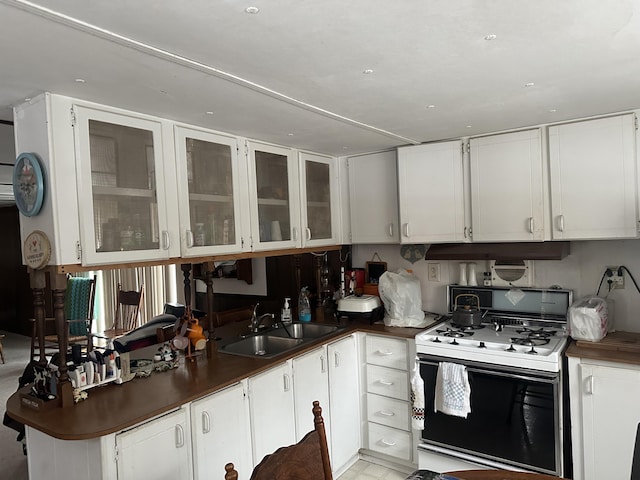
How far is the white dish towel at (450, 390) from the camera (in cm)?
260.7
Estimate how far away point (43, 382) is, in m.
1.92
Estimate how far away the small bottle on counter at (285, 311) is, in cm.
322.7
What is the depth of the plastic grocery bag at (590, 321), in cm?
250.6
